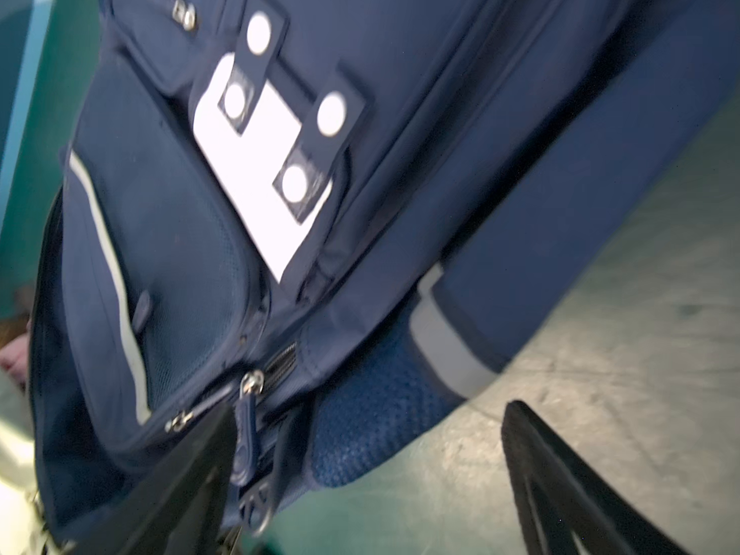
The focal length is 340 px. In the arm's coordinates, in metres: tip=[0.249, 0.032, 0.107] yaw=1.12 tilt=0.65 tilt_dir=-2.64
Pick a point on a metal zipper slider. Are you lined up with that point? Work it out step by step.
Metal zipper slider: pixel (251, 383)
Where the gripper would land, going straight down: (466, 325)
Error right in the image: about -0.079 m
Error up in the image: about -0.019 m
Image right, in the arm's axes = (cos(yaw), sin(yaw)) = (cos(1.12), sin(1.12)) = (0.436, 0.900)
Image up, in the arm's axes = (-sin(yaw), cos(yaw)) = (-0.900, 0.436)
Move = error right * image right + error up * image up = -0.079 * (0.436, 0.900) + (-0.019) * (-0.900, 0.436) = (-0.017, -0.079) m
Target = tip + move = (0.249, 0.032) + (-0.017, -0.079) = (0.232, -0.047) m
Length of the move = sqrt((-0.017)^2 + (-0.079)^2) = 0.081 m
Lined up (within 0.02 m)? 0.081 >= 0.02, so no
